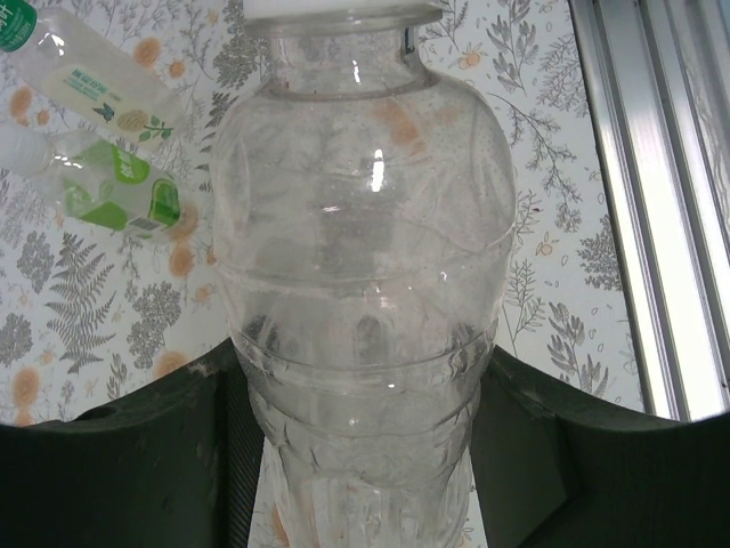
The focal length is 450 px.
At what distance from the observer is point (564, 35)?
0.345 m

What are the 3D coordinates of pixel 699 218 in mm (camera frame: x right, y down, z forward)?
(226, -37, 294)

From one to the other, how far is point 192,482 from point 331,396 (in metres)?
0.033

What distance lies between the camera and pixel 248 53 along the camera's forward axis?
45.0 centimetres

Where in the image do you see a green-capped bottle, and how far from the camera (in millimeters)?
[91,86], 369 millimeters

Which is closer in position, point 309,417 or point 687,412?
point 309,417

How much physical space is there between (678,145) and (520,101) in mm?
113

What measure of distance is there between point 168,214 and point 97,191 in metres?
0.068

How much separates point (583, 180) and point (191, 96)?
1.272 feet

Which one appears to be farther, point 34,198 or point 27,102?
point 27,102

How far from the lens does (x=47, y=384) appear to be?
0.464 meters

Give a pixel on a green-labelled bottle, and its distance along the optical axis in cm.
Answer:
(114,194), 35.0 cm

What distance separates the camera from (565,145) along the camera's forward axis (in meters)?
0.331

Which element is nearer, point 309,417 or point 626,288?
point 309,417

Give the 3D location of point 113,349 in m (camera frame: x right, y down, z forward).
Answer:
(-0.246, 0.075, 0.441)

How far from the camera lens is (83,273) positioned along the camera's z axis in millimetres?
474

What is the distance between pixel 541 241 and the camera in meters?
0.325

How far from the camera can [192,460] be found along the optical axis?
8.1cm

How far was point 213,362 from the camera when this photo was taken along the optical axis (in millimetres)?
103
